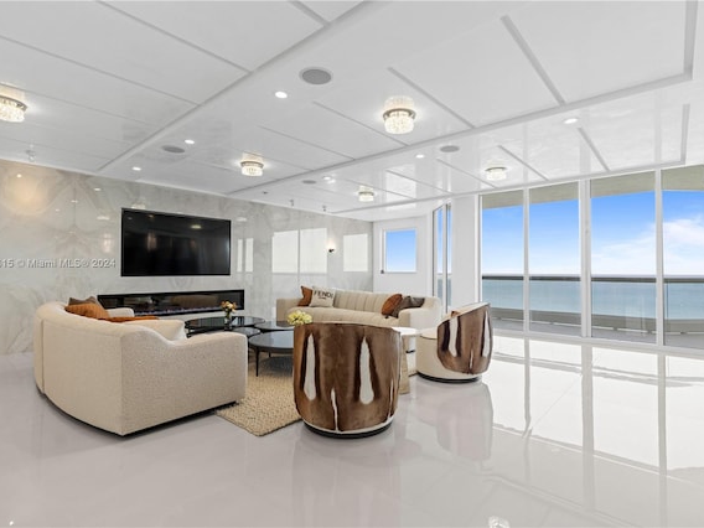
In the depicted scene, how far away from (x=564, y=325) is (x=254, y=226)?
657cm

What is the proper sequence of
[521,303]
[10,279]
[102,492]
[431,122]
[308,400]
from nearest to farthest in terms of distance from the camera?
[102,492]
[308,400]
[431,122]
[10,279]
[521,303]

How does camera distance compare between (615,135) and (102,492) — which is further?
(615,135)

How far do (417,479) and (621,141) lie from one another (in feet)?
14.4

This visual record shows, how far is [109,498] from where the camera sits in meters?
2.01

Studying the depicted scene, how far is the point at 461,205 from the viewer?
306 inches

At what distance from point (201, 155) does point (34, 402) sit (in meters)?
3.20

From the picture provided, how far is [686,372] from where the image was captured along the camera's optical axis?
4552 millimetres

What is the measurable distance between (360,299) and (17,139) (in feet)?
17.6

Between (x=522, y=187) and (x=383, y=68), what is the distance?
15.8 feet

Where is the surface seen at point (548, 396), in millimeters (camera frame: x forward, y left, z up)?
(3725, -1928, -1295)

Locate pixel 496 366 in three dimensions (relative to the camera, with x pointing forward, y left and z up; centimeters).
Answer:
(489, -186, -132)

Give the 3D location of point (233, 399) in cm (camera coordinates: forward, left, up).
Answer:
(332, 103, -118)

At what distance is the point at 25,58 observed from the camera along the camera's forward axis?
273 cm

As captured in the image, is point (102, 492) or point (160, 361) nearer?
point (102, 492)

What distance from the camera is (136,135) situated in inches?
167

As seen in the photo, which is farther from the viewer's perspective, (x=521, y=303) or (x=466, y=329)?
(x=521, y=303)

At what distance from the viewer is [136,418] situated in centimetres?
273

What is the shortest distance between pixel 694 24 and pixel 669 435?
2807mm

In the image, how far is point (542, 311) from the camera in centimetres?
749

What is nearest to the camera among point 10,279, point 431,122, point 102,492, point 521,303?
point 102,492

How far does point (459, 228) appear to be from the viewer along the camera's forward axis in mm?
7864

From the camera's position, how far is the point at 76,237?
582 centimetres
